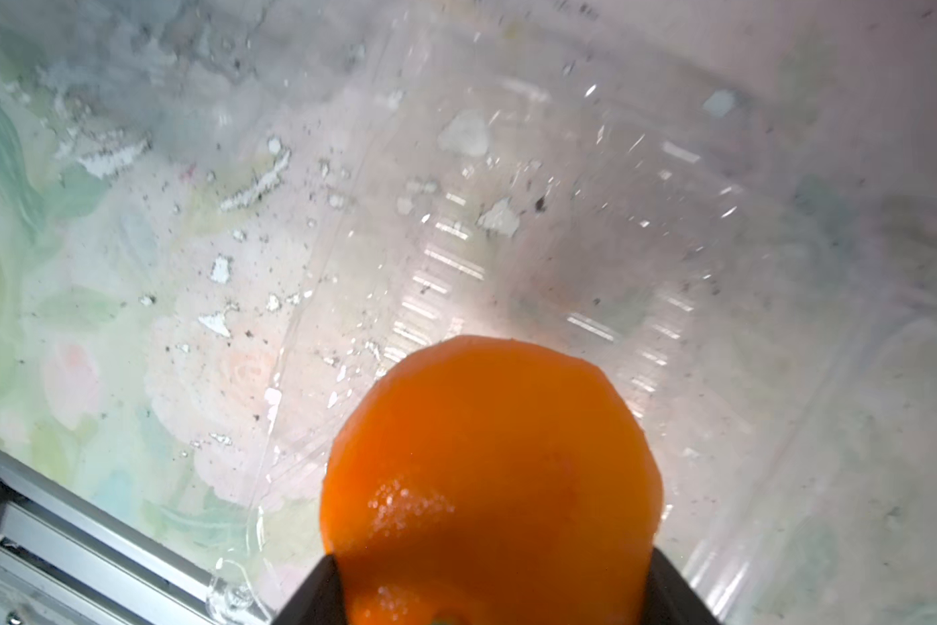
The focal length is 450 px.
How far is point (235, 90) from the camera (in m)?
0.197
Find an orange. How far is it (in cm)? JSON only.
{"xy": [493, 485], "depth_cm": 7.5}
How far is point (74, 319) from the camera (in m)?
0.223
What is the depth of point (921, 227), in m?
0.179
